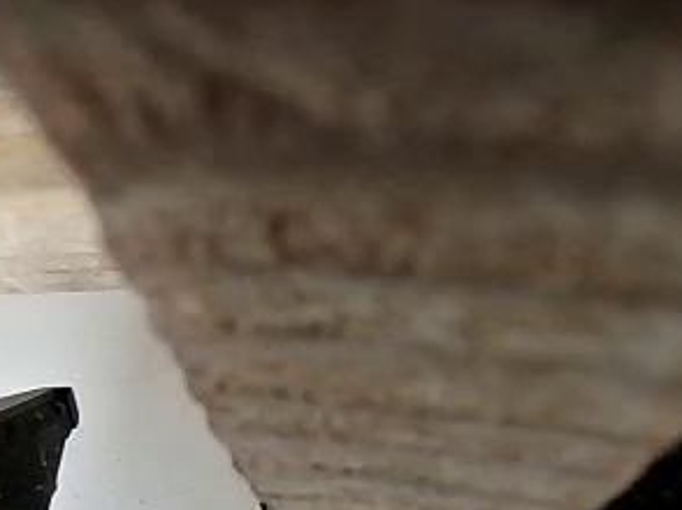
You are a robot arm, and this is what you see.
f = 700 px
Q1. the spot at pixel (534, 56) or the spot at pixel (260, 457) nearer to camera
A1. The spot at pixel (534, 56)

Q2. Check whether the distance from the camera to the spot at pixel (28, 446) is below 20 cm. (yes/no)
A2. Yes

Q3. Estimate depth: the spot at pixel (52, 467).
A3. 8.5 cm

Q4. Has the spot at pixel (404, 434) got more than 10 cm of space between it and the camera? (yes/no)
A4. No

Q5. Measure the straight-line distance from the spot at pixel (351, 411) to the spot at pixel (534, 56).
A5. 3.5 cm

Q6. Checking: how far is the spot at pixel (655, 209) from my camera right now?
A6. 4.8 cm

